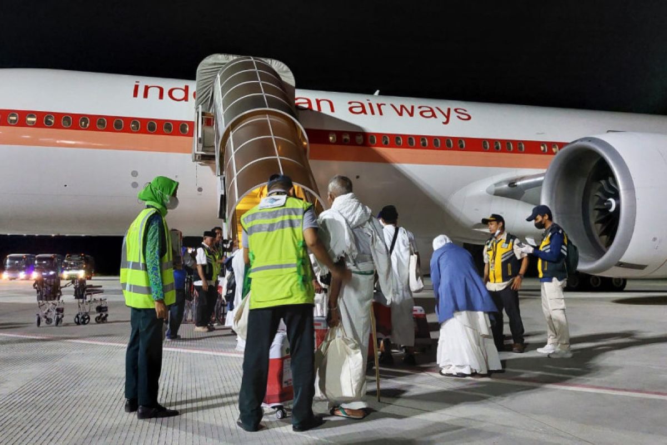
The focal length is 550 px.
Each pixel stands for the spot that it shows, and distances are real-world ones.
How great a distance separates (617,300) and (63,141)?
11127 millimetres

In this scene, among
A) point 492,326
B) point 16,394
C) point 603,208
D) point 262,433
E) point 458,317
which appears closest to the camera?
point 262,433

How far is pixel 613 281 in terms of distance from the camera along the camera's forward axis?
15.2m

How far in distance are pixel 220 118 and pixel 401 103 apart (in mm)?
4283

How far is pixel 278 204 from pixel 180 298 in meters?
4.04

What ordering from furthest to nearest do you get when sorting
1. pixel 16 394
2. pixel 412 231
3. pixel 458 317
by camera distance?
pixel 412 231
pixel 458 317
pixel 16 394

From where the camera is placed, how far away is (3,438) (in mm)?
2982

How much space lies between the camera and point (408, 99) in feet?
36.7

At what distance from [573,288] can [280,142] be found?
1063cm

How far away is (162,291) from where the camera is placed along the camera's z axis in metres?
3.48

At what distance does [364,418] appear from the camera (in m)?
3.38

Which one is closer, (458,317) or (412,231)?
(458,317)

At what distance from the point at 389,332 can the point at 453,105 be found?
291 inches

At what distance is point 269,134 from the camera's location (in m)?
7.39

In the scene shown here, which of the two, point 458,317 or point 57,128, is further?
point 57,128

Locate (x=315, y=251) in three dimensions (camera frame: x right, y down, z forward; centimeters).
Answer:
(-10, 17, 327)

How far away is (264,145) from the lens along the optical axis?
23.6ft

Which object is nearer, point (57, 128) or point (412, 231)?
point (57, 128)

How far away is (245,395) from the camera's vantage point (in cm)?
316

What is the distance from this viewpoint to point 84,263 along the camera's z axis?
76.8ft

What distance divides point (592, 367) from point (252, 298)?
3.34 m

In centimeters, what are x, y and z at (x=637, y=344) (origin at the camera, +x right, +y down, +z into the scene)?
(340, 136, 613)

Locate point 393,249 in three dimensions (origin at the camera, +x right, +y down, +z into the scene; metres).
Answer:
(0.59, 0.26, 5.38)
